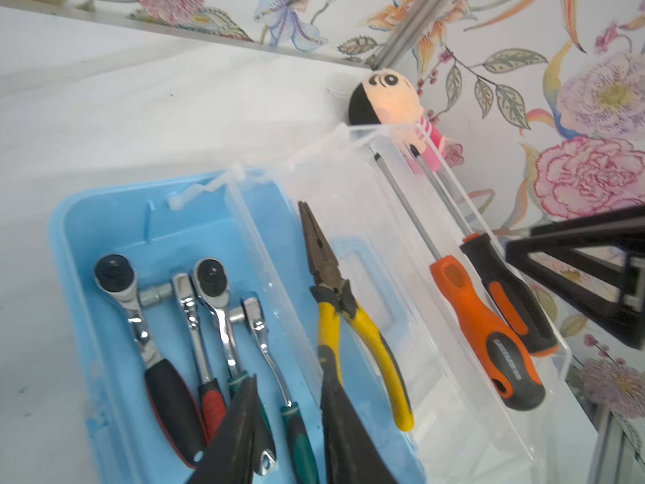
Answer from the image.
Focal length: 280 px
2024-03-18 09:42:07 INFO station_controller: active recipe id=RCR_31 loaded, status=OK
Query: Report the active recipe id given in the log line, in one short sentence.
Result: The active recipe id is RCR_31.
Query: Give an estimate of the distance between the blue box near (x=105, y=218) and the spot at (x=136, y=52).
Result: 239 millimeters
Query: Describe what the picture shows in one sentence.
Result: A blue bin holding several ratchet-style hand tools sits on a pale surface beside a clear tray with pliers and two screwdrivers, with a small doll-like figure and a flowery wall behind and dark gripper fingers at the edges.
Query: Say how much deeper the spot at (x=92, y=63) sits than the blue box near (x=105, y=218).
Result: 90 millimeters
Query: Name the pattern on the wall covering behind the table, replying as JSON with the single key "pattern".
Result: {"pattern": "floral"}
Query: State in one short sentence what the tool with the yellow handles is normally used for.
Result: It is normally used for gripping, bending or cutting wire and small parts.
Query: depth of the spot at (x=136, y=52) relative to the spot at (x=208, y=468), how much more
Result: 235 millimeters
